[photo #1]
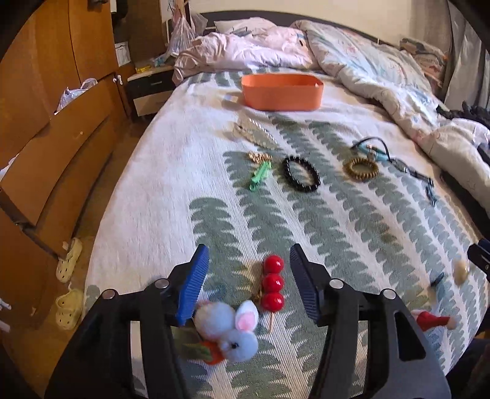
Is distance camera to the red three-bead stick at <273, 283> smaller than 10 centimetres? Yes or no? No.
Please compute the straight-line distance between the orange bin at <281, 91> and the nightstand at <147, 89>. 130 centimetres.
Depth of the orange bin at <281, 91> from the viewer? 37 centimetres.
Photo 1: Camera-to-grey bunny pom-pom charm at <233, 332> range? 11 centimetres.
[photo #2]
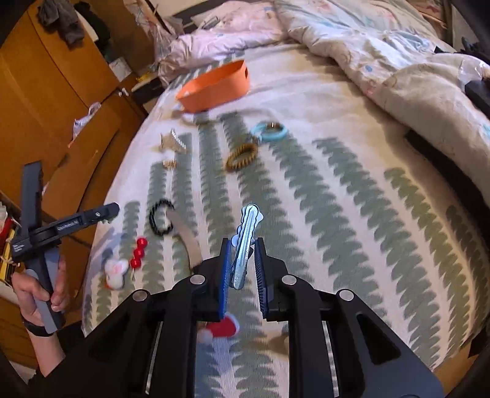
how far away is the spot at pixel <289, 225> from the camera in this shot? 21 centimetres.
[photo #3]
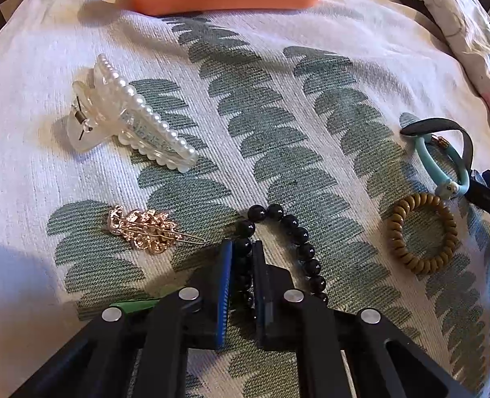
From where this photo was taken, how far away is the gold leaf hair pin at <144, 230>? 12 centimetres.
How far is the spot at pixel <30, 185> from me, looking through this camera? 11 centimetres.
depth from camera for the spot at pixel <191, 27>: 16 centimetres.
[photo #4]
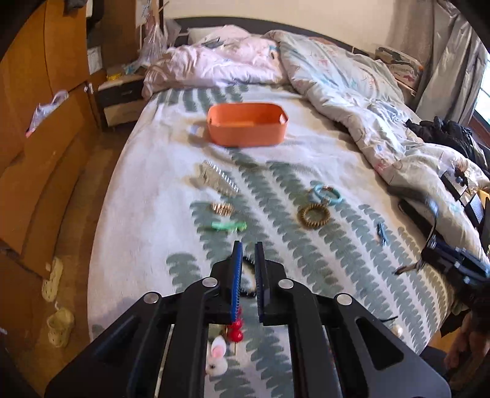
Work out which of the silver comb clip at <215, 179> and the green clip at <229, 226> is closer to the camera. The green clip.
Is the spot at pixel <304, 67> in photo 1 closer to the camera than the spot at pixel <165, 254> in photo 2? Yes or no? No.
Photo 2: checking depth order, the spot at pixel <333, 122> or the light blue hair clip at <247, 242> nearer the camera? The light blue hair clip at <247, 242>.
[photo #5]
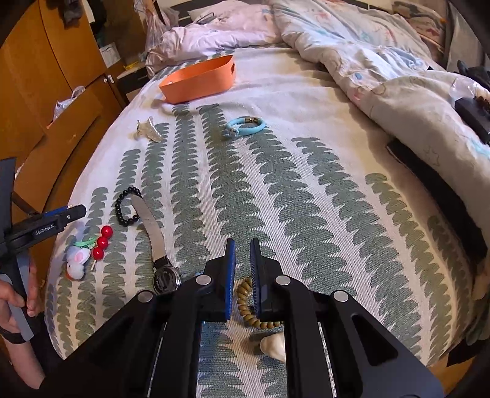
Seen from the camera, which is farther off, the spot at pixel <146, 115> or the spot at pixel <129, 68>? The spot at pixel <129, 68>.
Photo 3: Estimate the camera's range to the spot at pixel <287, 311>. 8 centimetres.
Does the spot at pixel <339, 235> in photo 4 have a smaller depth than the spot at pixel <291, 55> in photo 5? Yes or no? Yes.
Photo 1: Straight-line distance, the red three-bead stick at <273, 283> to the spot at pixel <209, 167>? 19 centimetres.
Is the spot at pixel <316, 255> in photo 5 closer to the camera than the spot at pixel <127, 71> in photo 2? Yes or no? Yes.
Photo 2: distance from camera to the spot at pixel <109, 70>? 101 centimetres.
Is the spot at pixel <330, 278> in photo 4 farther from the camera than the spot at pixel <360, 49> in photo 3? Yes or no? Yes.
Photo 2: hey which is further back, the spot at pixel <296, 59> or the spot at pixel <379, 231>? The spot at pixel <296, 59>.
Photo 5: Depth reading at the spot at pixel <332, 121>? 29 centimetres.
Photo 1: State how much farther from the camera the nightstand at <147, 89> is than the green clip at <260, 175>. 88 centimetres.
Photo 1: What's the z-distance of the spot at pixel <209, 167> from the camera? 27 centimetres.
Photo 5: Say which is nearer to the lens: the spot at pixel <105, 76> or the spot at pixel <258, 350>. The spot at pixel <258, 350>.
